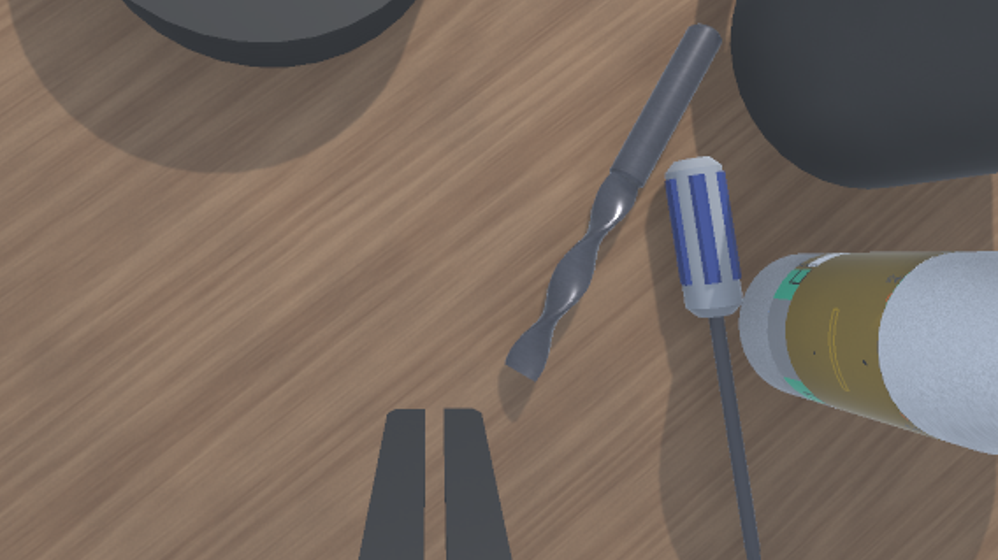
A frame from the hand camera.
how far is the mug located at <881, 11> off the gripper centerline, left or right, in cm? right 10.2
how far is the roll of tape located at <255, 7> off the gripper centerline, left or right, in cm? left 4.5
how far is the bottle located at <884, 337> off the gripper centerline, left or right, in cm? right 10.1
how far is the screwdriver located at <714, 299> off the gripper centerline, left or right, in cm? right 8.0
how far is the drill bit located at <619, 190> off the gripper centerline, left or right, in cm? right 5.4
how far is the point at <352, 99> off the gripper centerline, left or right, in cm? left 2.4
